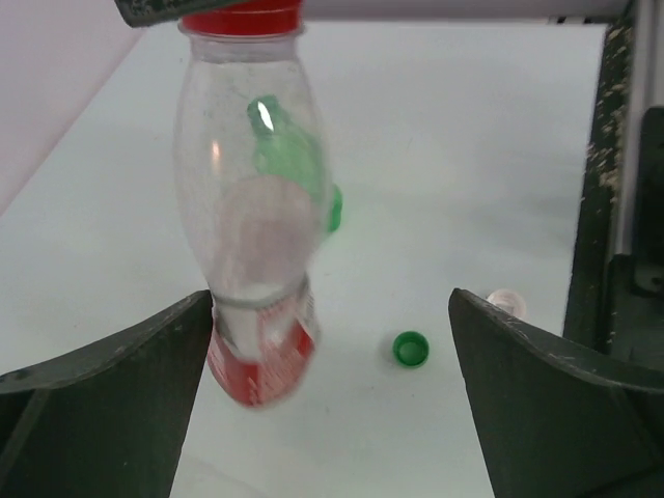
**Question:** An arm moving in from the image's left side grabs the first object it reaches horizontally. Which is it, the white cap at (505,300) or the red cap at (254,18)?
**Answer:** the red cap

**Question:** In image pixels, stepping by dx = x of the red cap at (254,18) minus x of the white cap at (505,300) moves you which way, right or left?
**Answer:** left

**Question:** Reading the photo as a north-up map, which of the green cap at (409,347) or the red cap at (254,18) would you reach first when walking in from its northern edge?
**Answer:** the red cap

**Question:** A shout from the camera bounces off each object. Which of the red cap at (254,18) or the white cap at (505,300) sends its echo back quicker?
**Answer:** the red cap

**Question:** Viewing this photo on a small screen that starts at the top and scrolls down, which of the white cap at (505,300) or the red cap at (254,18) comes into view first?
**Answer:** the red cap

